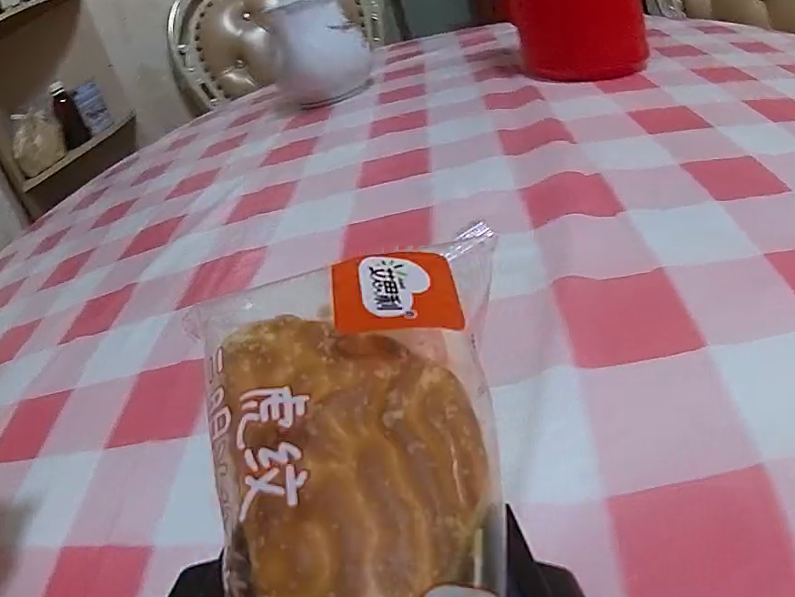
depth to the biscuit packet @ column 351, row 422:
0.094m
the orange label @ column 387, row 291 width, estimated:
0.025m
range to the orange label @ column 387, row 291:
0.109m
